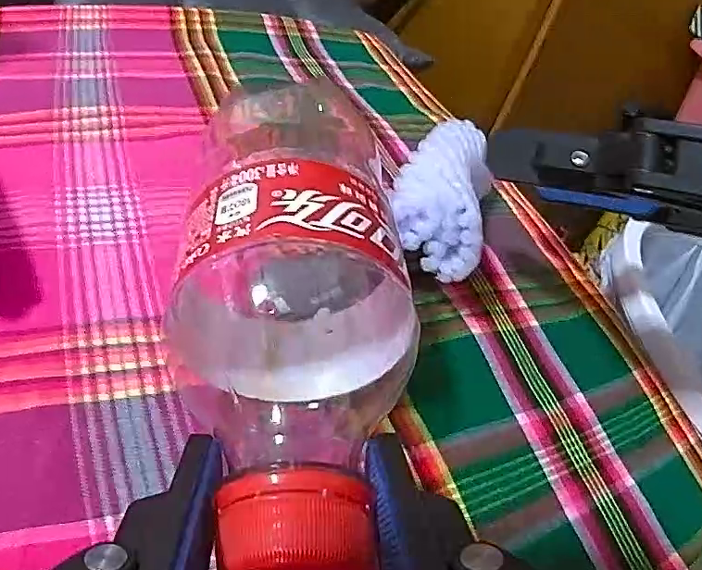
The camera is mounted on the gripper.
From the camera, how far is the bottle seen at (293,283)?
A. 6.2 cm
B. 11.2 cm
B. 11.2 cm
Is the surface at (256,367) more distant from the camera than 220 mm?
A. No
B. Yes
A. No
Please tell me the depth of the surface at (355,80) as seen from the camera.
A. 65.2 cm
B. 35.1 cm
B. 35.1 cm
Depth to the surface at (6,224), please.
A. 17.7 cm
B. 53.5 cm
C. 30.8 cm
A. 17.7 cm
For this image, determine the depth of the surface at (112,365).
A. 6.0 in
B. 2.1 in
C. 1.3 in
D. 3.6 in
A. 6.0 in
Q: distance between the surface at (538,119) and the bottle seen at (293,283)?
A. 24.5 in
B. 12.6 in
A. 24.5 in
